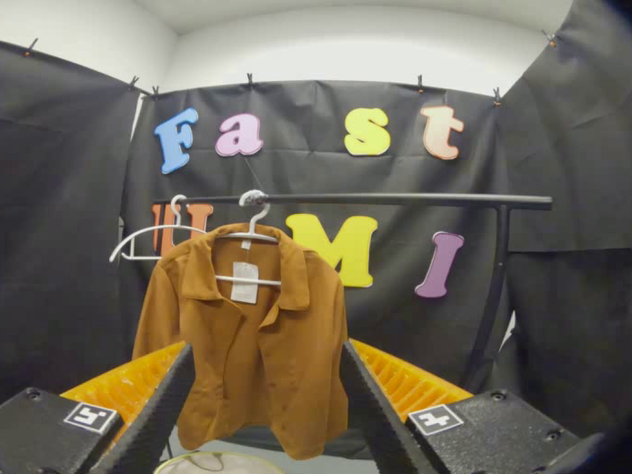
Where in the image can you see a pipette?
The camera can't see the pipette from here.

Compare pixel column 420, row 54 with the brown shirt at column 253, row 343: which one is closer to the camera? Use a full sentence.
Weighing pixel column 420, row 54 against the brown shirt at column 253, row 343 for camera distance, the nearer is the brown shirt at column 253, row 343.

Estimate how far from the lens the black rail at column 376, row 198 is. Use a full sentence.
The black rail at column 376, row 198 appears at a camera distance of 40.7 centimetres.

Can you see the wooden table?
No.

